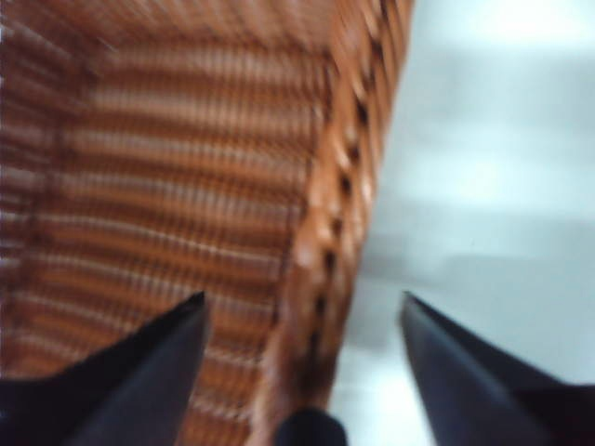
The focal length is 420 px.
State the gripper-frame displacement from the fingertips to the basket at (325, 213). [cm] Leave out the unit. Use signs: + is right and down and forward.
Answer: 0.5, -2.9, 1.4
